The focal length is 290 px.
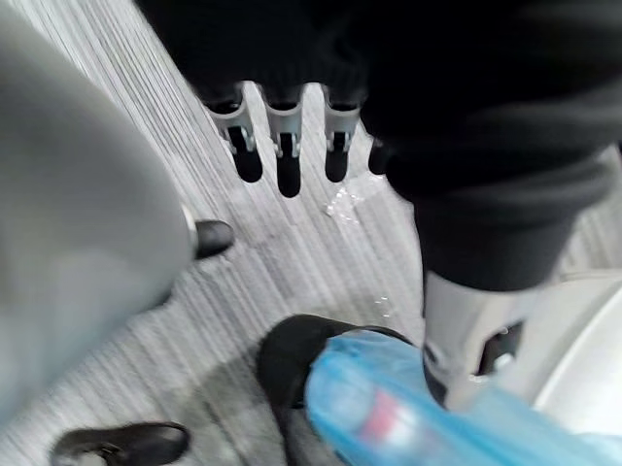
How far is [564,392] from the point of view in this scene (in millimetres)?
391

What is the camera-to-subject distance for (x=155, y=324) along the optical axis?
48.5cm

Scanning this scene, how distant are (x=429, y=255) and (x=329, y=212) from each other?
0.561 meters

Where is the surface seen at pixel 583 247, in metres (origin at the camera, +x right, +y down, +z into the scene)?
(0.948, 0.022, 1.060)

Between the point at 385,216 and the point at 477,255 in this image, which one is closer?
the point at 477,255

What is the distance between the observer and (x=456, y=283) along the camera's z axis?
0.061 meters

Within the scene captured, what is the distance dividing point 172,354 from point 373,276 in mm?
417

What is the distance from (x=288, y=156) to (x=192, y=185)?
1.370ft

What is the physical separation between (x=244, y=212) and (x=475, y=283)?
524 millimetres

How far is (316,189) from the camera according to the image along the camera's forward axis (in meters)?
0.610

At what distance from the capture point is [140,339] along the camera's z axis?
0.476 m

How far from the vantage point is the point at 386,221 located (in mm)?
678

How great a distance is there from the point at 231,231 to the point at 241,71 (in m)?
0.482

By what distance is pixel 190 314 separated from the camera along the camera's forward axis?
50.5cm

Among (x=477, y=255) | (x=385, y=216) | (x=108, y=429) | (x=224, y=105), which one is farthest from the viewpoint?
(x=385, y=216)

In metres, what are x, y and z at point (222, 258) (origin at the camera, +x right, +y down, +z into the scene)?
(-0.177, 0.032, 0.530)

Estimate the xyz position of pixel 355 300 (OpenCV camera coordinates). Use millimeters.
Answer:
(76, 128, 631)

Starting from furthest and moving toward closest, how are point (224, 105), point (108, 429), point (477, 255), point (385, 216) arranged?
point (385, 216) → point (108, 429) → point (224, 105) → point (477, 255)

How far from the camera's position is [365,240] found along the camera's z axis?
652mm

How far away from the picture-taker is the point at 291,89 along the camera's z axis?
8.5 centimetres

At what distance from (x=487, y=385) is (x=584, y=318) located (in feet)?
1.829

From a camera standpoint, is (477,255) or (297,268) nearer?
(477,255)

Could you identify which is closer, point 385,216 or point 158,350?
point 158,350
